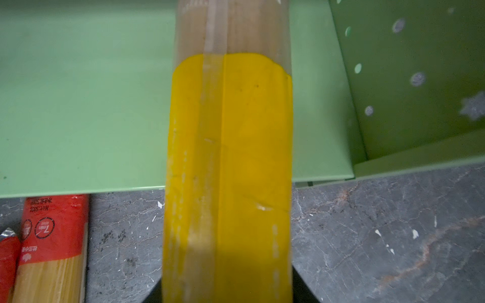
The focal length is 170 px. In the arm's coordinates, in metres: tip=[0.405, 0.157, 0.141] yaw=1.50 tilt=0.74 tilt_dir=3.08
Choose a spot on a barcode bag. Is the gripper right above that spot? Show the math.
Barcode bag: pixel (49, 281)
Spot straight below the gripper: (234, 246)
Offset right in the picture ≈ -0.191 m
Offset up in the picture ≈ -0.052 m
Picture right, in the arm's axes = (cos(yaw), sin(yaw)) = (cos(1.50), sin(1.50)) = (0.071, 0.997)
Picture up, in the arm's axes = (-sin(yaw), cos(yaw)) = (-0.997, 0.071)
Move = offset right × picture right + offset up × picture up = -0.191 × (0.071, 0.997) + (-0.052) × (-0.997, 0.071) = (0.038, -0.194) m
Target = tip + move = (0.405, 0.157) + (0.038, -0.194) = (0.443, -0.037) m
Distance to move = √(0.038² + (-0.194)²) = 0.198 m
Lined up (within 0.02 m)? 0.198 ≥ 0.02, so no
